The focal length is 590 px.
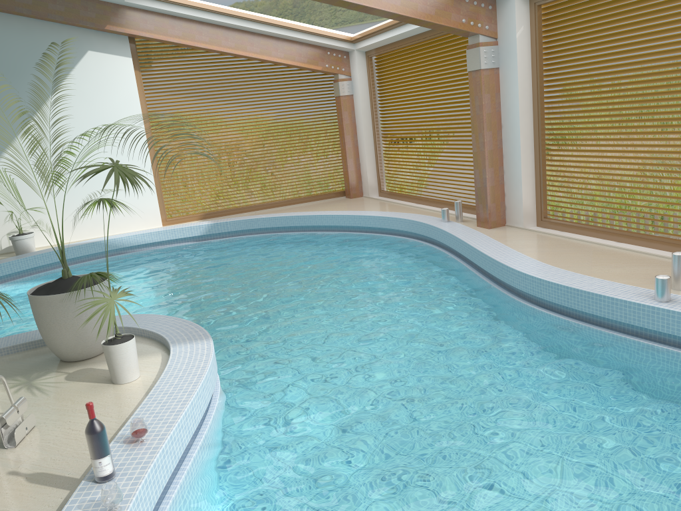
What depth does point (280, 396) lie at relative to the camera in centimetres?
459

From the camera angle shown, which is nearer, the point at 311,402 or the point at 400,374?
the point at 311,402

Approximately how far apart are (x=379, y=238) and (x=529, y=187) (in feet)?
8.85

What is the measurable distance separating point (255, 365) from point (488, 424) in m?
2.21

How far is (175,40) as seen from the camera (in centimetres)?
1103

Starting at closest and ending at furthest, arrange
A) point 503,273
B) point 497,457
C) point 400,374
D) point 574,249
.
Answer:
point 497,457 < point 400,374 < point 503,273 < point 574,249

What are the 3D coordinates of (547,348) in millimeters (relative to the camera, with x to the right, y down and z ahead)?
(1725, 773, 4911)

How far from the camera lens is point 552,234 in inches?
301

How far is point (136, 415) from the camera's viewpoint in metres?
3.80

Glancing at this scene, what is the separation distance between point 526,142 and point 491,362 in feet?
13.7

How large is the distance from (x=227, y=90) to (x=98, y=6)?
112 inches

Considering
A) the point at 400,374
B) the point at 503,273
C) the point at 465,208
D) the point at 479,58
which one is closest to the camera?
the point at 400,374

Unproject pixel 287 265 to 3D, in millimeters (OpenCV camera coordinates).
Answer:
(-779, 152, 8691)

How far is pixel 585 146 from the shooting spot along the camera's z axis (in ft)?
24.6

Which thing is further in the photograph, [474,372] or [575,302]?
[575,302]

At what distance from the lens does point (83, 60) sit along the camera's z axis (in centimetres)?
1079

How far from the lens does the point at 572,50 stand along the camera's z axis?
7.41 metres

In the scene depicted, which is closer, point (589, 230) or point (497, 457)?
point (497, 457)

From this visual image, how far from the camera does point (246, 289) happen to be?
25.3 ft

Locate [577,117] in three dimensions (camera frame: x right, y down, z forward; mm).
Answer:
(3016, -1755, 7501)

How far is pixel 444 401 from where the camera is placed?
4.23 meters

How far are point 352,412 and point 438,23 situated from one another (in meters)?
5.40

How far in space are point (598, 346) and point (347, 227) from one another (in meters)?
6.30
